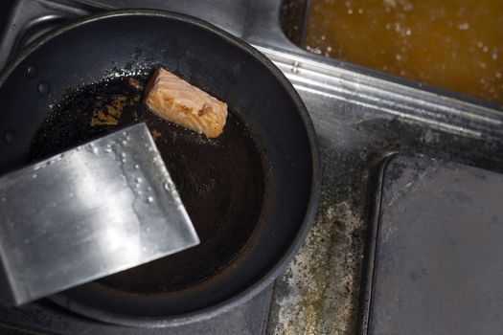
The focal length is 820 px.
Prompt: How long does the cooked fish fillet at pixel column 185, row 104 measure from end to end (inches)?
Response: 3.1 inches

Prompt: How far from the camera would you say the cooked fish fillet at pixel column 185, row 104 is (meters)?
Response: 0.746 meters

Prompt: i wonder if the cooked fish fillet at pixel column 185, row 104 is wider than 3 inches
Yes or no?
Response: no

